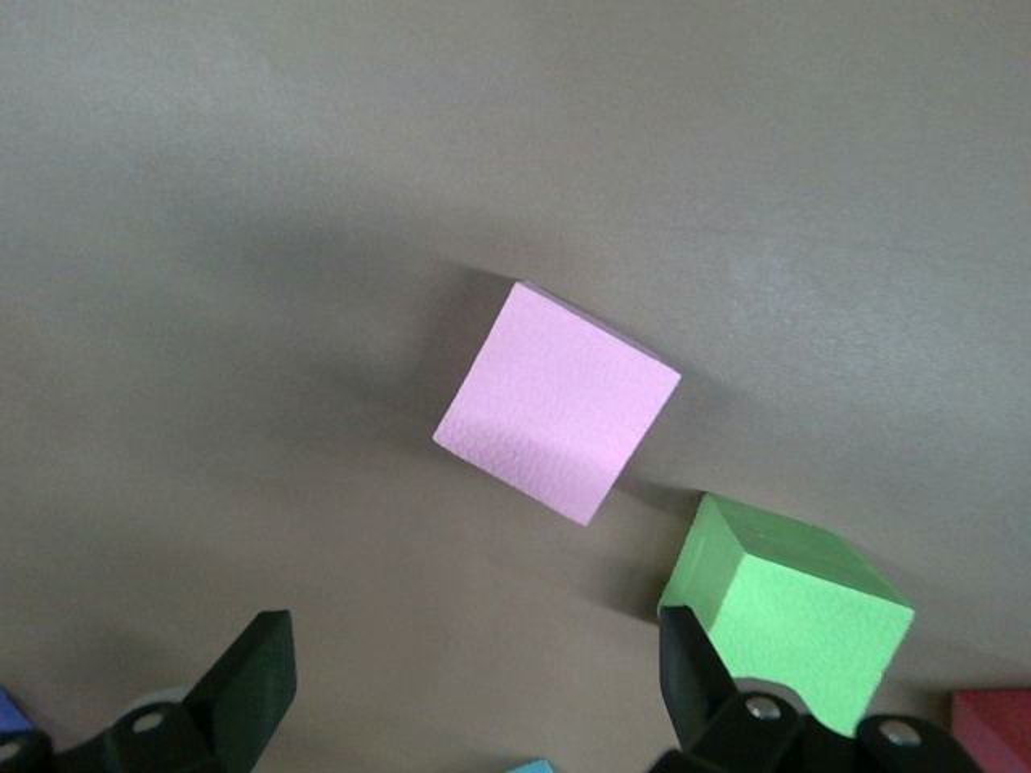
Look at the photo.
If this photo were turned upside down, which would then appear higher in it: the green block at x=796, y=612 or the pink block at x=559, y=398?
The green block
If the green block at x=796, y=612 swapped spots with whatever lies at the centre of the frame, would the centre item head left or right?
Right
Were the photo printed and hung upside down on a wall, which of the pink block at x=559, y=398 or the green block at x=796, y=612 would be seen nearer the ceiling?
The green block
